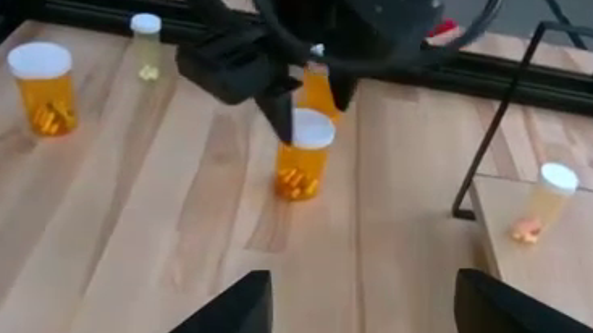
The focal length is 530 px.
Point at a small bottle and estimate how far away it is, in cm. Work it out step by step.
Location: (144, 20)
Edge pixels: (146, 13), (146, 80)
Size in the image = 80 - 13 = 67 px
Real size ≈ 6.5 cm
Distance from the camera = focal length · real size / size in the image = 530 · 6.5 / 67 = 51.4 cm
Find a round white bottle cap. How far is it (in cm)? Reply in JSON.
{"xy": [314, 125], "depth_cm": 41.7}
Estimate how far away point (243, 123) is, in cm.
50.9
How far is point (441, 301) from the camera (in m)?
0.395
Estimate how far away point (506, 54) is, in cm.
70.3
